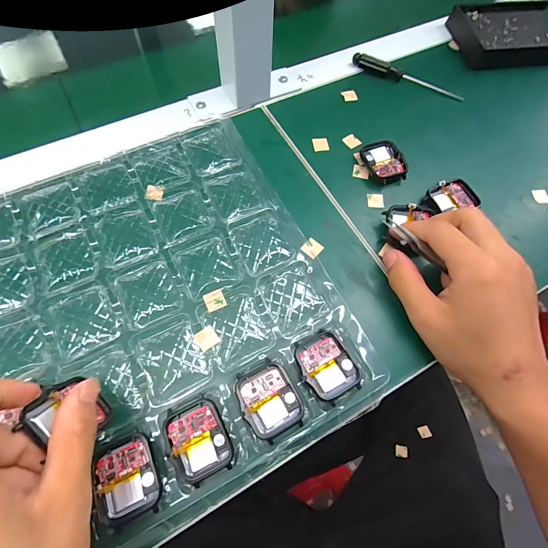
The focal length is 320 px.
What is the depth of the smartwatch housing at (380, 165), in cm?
31.0
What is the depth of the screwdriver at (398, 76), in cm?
36.1
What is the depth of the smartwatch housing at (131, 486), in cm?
19.7
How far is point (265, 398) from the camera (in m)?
0.214
